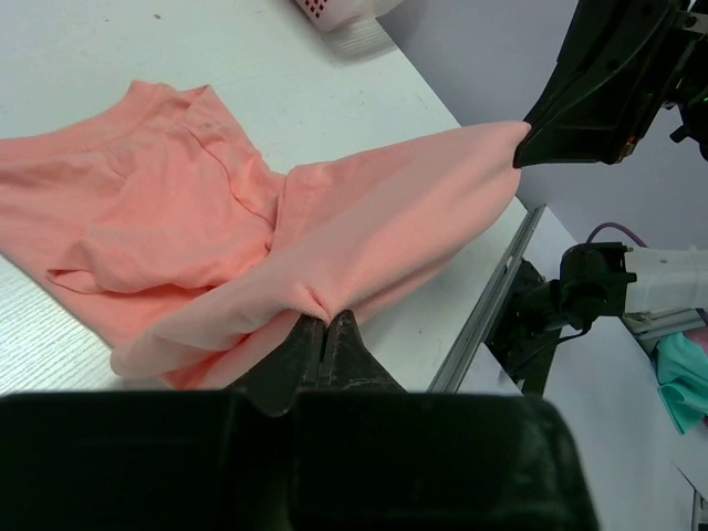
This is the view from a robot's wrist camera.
- Depth estimate for the point at [589, 316], please. (in meters) Digits only.
= 0.508
- The point at [599, 273] or the point at [673, 483]: which one is nearer the camera?
= point at [599, 273]
- Find the distance between the point at [673, 483] and the point at [599, 273]. (in meters) Digits only.
= 0.443
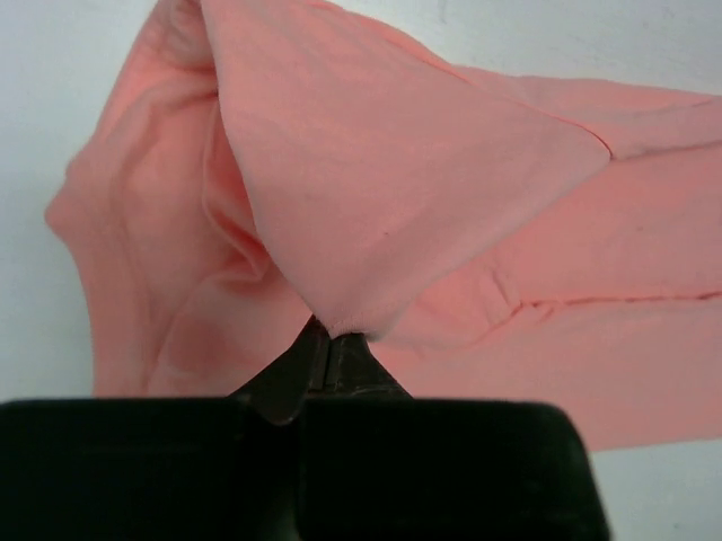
- Depth estimate for the point at [64, 240], please. (in meters) Digits only.
= 0.216
- Find the distance between the point at [64, 240] and the point at [235, 240]. (in meters) Digits only.
= 0.083
